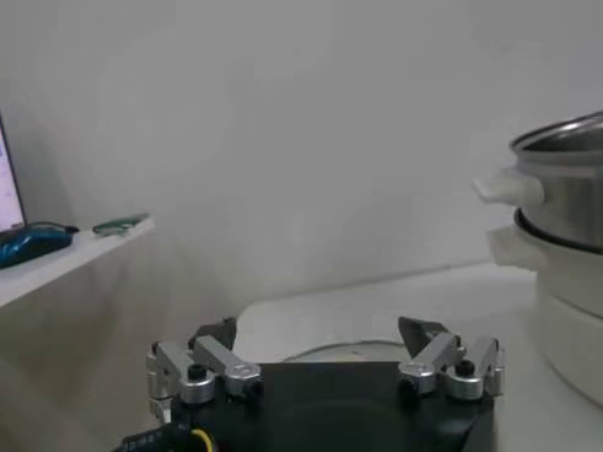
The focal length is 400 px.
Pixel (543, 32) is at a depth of 58.5 cm.
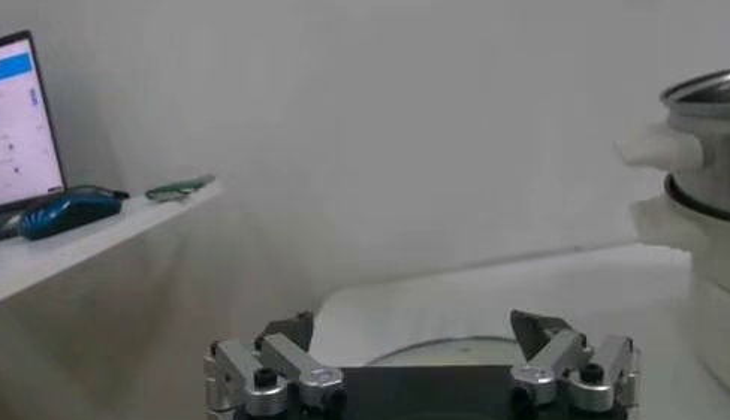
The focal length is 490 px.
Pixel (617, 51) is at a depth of 59.8 cm.
